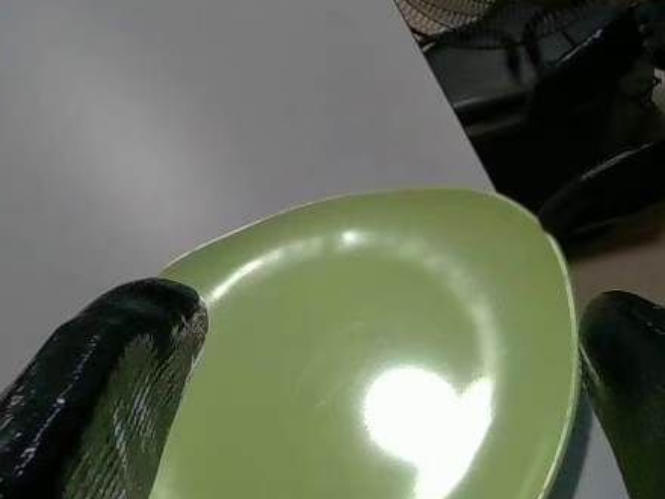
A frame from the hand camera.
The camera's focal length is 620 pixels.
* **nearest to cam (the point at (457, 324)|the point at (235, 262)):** the point at (457, 324)
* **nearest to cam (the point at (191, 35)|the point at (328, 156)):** the point at (328, 156)
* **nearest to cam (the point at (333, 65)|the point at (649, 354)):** the point at (649, 354)
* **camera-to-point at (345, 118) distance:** 40 centimeters
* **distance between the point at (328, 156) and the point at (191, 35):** 27 centimeters
